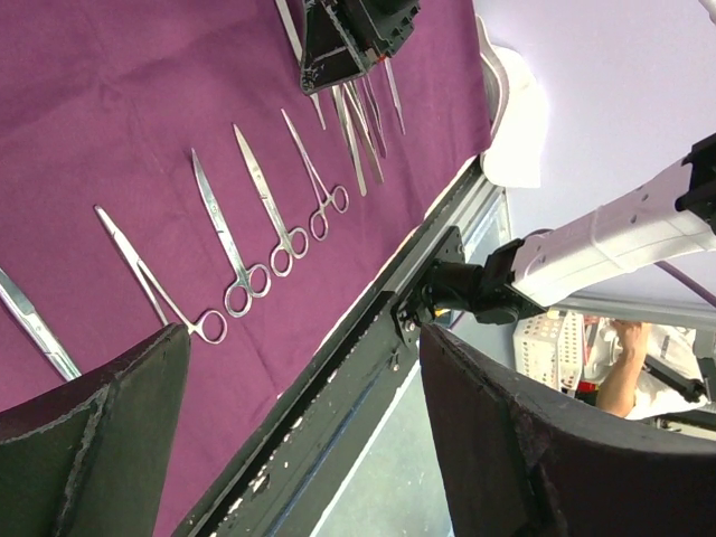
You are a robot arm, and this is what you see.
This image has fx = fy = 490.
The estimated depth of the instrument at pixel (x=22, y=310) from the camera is 267 mm.
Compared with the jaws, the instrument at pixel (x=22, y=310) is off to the left.
